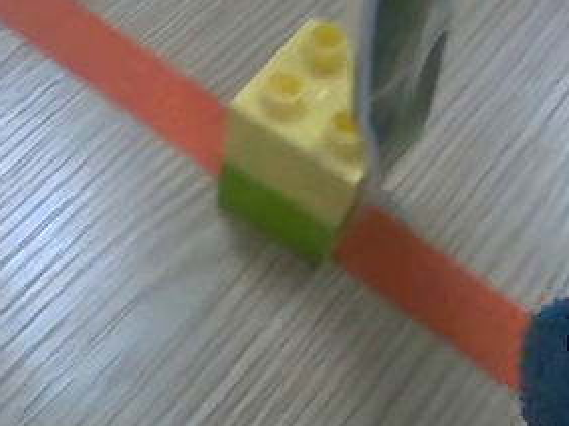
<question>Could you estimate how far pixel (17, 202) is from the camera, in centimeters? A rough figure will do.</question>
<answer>Roughly 20 centimeters.</answer>
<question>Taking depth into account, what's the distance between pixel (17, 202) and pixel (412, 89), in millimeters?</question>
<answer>Just about 101 millimeters.</answer>
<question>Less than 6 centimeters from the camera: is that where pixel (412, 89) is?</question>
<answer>No.</answer>
